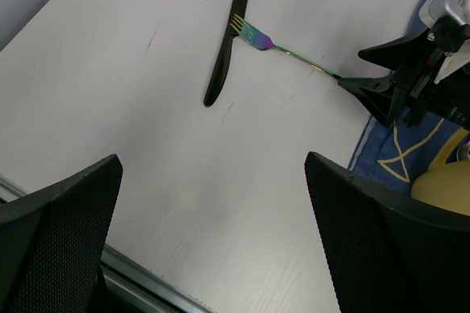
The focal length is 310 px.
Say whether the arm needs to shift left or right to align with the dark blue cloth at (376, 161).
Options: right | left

right

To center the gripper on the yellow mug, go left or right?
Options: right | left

right

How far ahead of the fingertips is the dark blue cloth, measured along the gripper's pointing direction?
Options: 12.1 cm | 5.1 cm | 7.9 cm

12.1 cm

